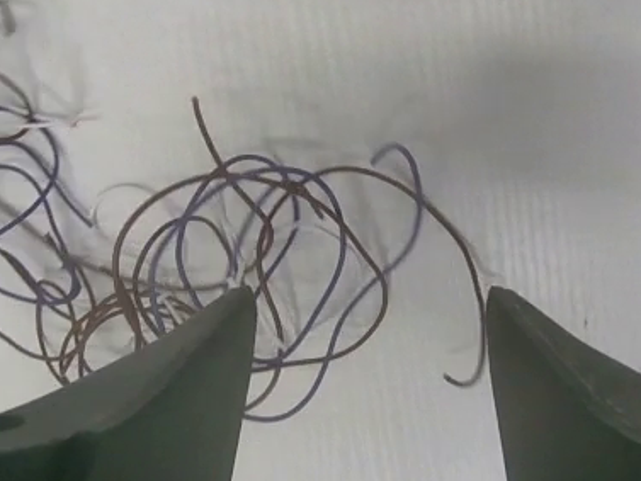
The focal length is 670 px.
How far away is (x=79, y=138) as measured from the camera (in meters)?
0.270

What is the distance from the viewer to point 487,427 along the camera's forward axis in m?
0.245

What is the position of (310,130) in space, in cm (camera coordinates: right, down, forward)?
(-0.3, -3.9, 23.2)

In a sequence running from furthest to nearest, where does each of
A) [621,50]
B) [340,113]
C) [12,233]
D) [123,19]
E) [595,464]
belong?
[12,233] → [123,19] → [340,113] → [621,50] → [595,464]

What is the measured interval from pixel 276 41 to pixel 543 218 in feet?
0.351

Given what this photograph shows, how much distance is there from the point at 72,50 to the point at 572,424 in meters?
0.236

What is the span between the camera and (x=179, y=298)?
0.276 metres

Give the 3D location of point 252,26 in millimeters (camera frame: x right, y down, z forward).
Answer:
(-22, -74, 229)

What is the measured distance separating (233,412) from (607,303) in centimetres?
13.7

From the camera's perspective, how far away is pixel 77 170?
27.5 cm

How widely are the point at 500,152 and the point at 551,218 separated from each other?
0.089 ft

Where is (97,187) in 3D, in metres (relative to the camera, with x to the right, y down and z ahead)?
(-0.088, -0.022, 0.274)

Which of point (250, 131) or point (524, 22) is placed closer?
point (524, 22)

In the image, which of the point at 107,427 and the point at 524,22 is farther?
the point at 524,22

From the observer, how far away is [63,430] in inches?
2.94

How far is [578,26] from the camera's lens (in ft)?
0.625

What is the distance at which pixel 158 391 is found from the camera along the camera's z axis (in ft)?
0.296

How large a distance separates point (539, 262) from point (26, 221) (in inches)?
8.37

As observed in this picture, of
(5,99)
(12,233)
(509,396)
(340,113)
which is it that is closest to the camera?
(509,396)

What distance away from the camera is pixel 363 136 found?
0.740 ft

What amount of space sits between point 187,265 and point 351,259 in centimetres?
6.9

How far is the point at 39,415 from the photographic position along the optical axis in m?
0.082

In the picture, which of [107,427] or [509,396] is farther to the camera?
[509,396]
